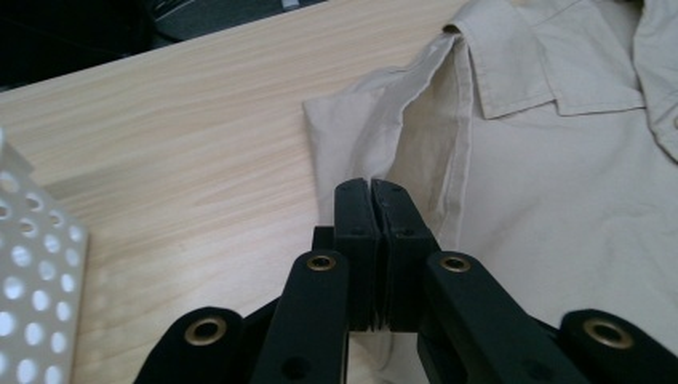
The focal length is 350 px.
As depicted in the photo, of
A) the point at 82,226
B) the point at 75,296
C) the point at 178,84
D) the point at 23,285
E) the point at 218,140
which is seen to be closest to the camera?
the point at 23,285

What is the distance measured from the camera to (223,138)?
0.750ft

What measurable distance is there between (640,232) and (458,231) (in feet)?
0.266

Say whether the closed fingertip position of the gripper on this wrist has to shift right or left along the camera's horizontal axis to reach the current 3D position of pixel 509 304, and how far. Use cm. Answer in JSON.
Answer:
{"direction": "right", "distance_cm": 2.1}

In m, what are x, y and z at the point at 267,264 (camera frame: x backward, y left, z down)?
(-0.175, 0.036, 0.037)

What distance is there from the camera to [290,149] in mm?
216

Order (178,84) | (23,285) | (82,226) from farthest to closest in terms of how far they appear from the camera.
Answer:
(178,84)
(82,226)
(23,285)

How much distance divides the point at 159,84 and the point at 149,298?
0.175 metres

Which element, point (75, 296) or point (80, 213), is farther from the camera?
point (80, 213)

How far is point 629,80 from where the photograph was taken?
8.08 inches

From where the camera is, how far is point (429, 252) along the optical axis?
8.2cm

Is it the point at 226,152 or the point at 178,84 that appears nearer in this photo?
the point at 226,152

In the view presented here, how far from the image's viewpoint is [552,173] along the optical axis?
0.180 meters

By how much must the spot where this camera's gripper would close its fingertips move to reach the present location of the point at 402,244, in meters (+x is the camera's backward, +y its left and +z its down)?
(0.033, -0.005, 0.005)

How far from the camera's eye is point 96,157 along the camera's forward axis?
0.234m

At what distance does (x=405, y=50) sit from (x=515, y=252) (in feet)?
0.546

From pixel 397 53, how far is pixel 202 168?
16.0 cm

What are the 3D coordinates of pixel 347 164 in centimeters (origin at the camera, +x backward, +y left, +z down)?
(-19.9, -0.5, -1.6)

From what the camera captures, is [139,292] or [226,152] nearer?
[139,292]

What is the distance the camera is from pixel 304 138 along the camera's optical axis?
0.721ft

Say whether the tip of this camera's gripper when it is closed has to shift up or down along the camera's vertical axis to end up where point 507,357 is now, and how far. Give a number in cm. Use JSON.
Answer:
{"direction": "down", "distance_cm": 1.6}

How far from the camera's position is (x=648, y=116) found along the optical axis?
0.190 meters

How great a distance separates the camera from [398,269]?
0.267 ft

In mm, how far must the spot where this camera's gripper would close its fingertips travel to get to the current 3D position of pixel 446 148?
96

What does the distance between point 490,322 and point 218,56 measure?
0.943ft

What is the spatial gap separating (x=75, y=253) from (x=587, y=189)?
266mm

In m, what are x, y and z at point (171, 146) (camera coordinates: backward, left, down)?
(-0.230, 0.111, -0.031)
